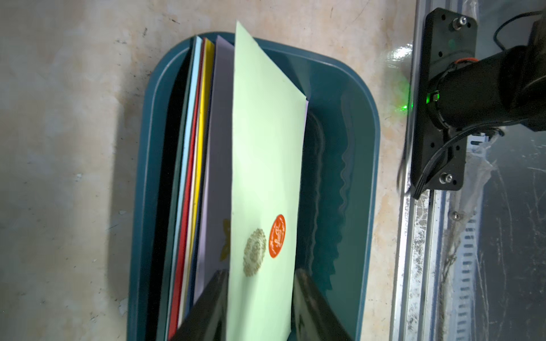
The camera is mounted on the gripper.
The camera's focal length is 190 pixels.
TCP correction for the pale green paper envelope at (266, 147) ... right by 1 mm; up by 53 mm
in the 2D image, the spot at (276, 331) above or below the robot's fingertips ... below
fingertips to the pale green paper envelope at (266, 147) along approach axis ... 34 mm
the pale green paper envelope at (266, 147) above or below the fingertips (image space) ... above
